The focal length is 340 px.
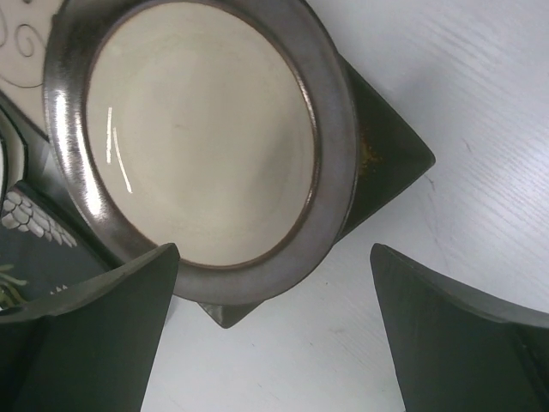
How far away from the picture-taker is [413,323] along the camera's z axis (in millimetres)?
104

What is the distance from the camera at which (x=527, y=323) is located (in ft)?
0.207

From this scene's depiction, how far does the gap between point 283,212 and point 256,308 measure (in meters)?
0.109

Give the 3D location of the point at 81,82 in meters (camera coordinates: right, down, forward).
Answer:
(-0.132, -0.087, 0.225)

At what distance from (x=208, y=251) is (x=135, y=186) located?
7.4 centimetres

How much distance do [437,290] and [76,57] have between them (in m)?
0.246

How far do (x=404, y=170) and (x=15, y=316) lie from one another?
0.174m

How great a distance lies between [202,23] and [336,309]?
0.212 metres

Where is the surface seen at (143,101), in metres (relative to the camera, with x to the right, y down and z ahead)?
(-0.089, -0.074, 0.225)

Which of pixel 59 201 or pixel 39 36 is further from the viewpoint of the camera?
pixel 59 201

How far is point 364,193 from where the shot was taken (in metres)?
0.197

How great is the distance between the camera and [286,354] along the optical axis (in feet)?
0.950

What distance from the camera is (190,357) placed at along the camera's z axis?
0.342 metres

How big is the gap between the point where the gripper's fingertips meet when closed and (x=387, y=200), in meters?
0.082

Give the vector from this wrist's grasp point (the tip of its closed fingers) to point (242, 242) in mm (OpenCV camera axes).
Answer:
(-22, 5, 86)

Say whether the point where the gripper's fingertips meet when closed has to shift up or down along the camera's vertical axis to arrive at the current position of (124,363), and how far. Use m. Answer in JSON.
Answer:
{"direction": "down", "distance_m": 0.028}

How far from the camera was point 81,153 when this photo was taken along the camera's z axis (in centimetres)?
24.5

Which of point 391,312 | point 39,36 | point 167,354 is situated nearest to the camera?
point 391,312

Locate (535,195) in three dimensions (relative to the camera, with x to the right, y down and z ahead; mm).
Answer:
(141, -8, 179)

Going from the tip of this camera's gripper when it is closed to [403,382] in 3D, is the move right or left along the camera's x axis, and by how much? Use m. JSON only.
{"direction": "right", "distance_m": 0.045}

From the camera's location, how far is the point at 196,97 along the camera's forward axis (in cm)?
21.2

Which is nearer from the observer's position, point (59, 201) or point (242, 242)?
point (242, 242)

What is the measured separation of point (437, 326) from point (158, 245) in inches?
8.54

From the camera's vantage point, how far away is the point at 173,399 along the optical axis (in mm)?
382

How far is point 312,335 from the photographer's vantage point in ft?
0.890

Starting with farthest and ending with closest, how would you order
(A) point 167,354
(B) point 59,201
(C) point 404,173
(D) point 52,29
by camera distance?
1. (A) point 167,354
2. (B) point 59,201
3. (D) point 52,29
4. (C) point 404,173
